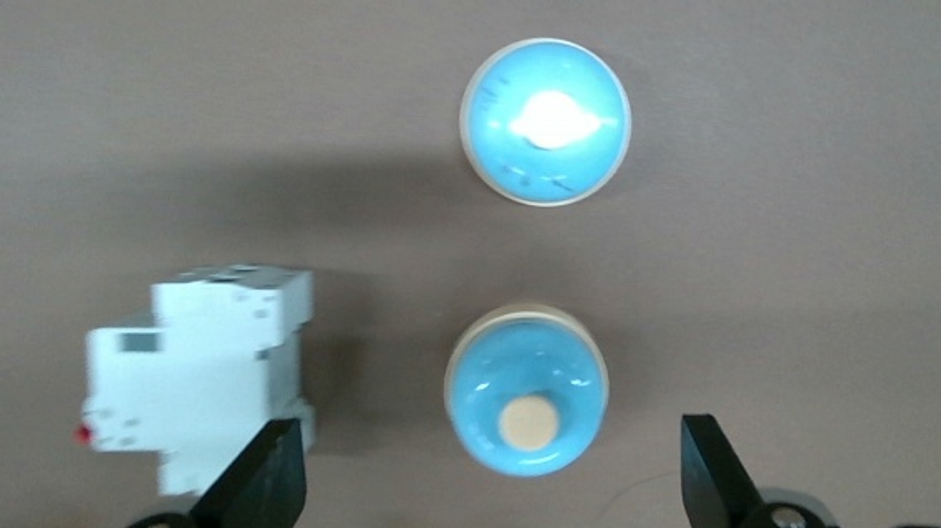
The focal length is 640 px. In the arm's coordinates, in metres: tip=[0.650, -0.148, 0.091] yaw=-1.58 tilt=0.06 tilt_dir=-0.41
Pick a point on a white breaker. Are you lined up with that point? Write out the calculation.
White breaker: at (197, 376)
Going straight down, the gripper lands at: (498, 340)
Offset right in the image ~ -0.107 m
Offset up in the image ~ -0.008 m
Image right, in the arm's axes = (cos(yaw), sin(yaw)) = (cos(-1.58), sin(-1.58)) = (-0.009, -1.000)
Image up, in the arm's axes = (-sin(yaw), cos(yaw)) = (1.000, -0.009)
Move = offset right * image right + offset up * image up = -0.107 * (-0.009, -1.000) + (-0.008) * (1.000, -0.009) = (-0.007, 0.107) m
Goal = tip + move = (0.650, -0.148) + (-0.007, 0.107) = (0.643, -0.041) m
Distance to move = sqrt((-0.007)**2 + 0.107**2) = 0.107 m
Lined up (within 0.02 m)? 0.107 >= 0.02, so no
